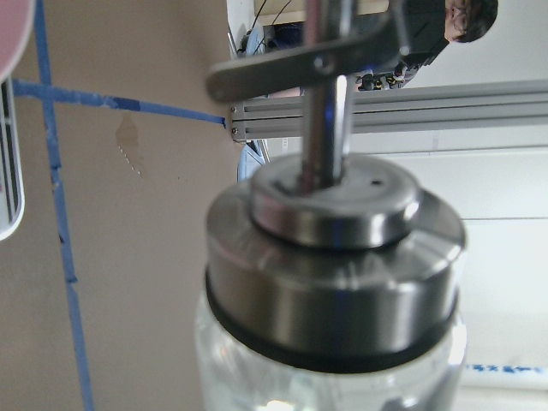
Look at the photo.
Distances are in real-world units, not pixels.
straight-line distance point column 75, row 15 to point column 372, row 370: 30.6 cm.
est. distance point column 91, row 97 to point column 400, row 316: 27.3 cm.
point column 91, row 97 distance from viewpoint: 30.6 cm.
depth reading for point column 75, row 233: 28.6 cm.
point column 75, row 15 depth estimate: 28.9 cm.
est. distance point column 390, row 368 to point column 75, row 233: 23.0 cm.
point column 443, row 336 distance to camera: 19.8 cm.
